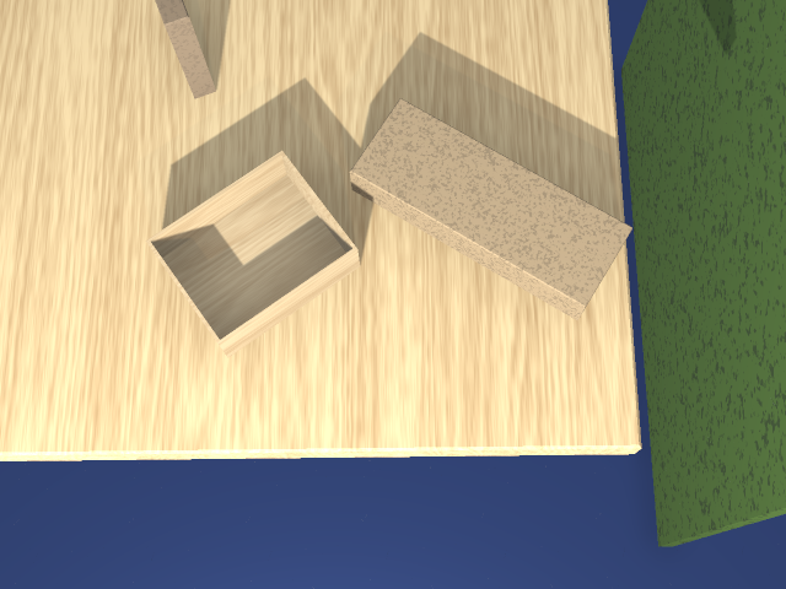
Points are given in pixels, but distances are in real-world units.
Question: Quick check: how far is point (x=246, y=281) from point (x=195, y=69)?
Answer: Roughly 154 millimetres

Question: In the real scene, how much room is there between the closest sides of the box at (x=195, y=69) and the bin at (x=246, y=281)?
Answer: Roughly 84 millimetres

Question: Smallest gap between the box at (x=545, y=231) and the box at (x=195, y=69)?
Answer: Roughly 127 millimetres

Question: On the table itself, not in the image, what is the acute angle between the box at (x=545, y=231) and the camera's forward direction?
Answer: Roughly 55°

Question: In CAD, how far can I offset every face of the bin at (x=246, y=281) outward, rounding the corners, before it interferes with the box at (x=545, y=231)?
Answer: Roughly 29 millimetres

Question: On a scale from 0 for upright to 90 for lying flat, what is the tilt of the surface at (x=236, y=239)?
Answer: Roughly 90°

